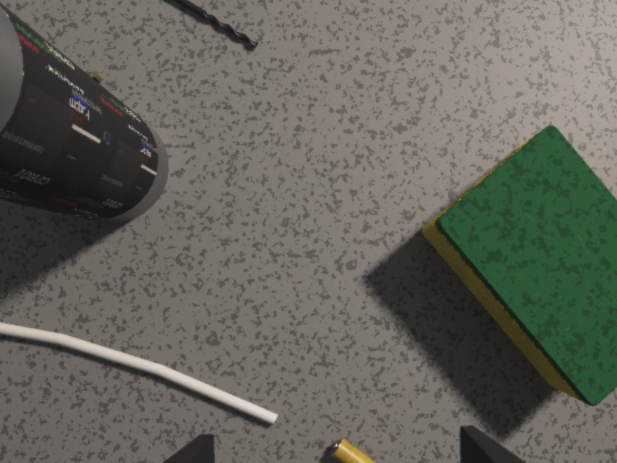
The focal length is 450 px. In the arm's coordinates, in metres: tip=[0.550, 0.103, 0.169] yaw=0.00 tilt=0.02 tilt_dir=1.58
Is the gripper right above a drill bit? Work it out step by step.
Drill bit: pixel (206, 15)
Where the gripper would land: (338, 388)
Gap right in the picture ≈ -0.070 m
Gap up in the picture ≈ 0.202 m
Picture right, in the arm's axes = (cos(yaw), sin(yaw)) = (cos(0.00), sin(0.00)) = (1.000, 0.000)
Picture up, in the arm's axes = (-sin(yaw), cos(yaw)) = (0.000, 1.000)
Move = gap right × picture right + gap up × picture up = -0.070 × (1.000, 0.000) + 0.202 × (0.000, 1.000) = (-0.070, 0.202) m
New position = tip + move = (0.550, 0.103) + (-0.070, 0.202) = (0.480, 0.305) m
Distance to move = √((-0.070)² + 0.202²) = 0.214 m
Lined up (within 0.02 m)? 0.214 ≥ 0.02, so no
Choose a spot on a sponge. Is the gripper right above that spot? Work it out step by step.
Sponge: pixel (563, 268)
Where the gripper would land: (338, 388)
Gap right in the picture ≈ 0.106 m
Gap up in the picture ≈ 0.063 m
Picture right, in the arm's axes = (cos(yaw), sin(yaw)) = (cos(0.00), sin(0.00)) = (1.000, 0.000)
Picture up, in the arm's axes = (-sin(yaw), cos(yaw)) = (0.000, 1.000)
Move = gap right × picture right + gap up × picture up = 0.106 × (1.000, 0.000) + 0.063 × (0.000, 1.000) = (0.106, 0.063) m
New position = tip + move = (0.550, 0.103) + (0.106, 0.063) = (0.656, 0.166) m
Distance to move = √(0.106² + 0.063²) = 0.123 m
Lined up (within 0.02 m)? 0.123 ≥ 0.02, so no
